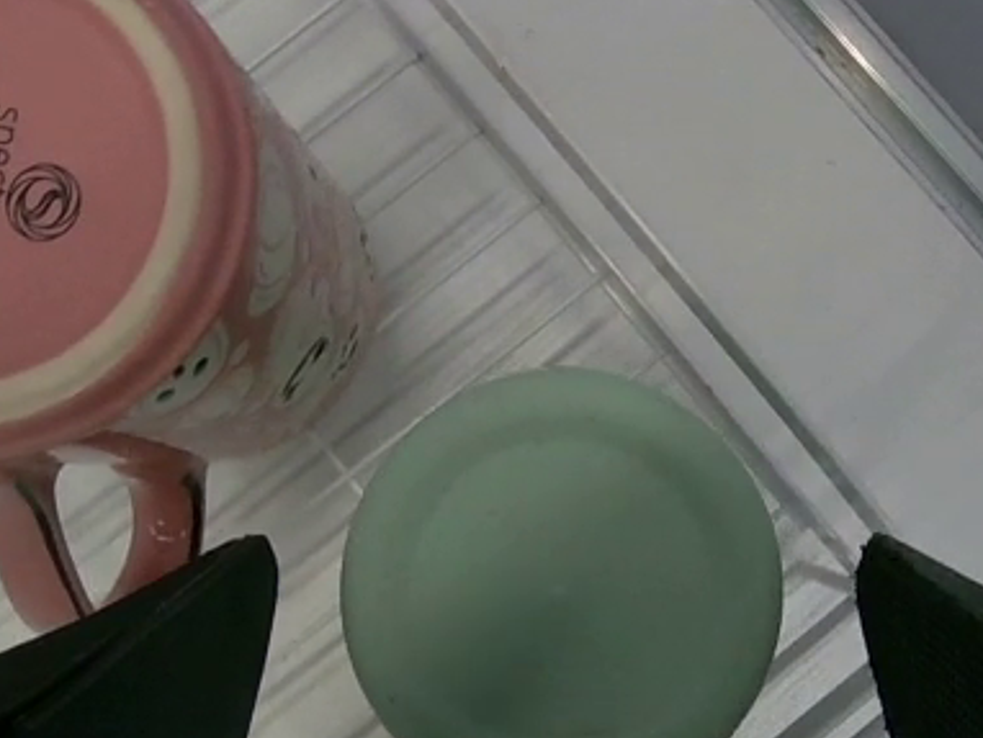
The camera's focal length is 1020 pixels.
**Question:** Suppose a hand presses on the camera-view left side of the pale pink cup at (29,240) and shoves it sideways; will the pale pink cup at (29,240) go toward the gripper or away from the gripper?
**Answer:** toward the gripper

**Question:** If you edit the photo so the pale pink cup at (29,240) and the light green cup at (562,564) trade places, would the light green cup at (562,564) then be on the right or left of the pale pink cup at (29,240)?
**Answer:** left

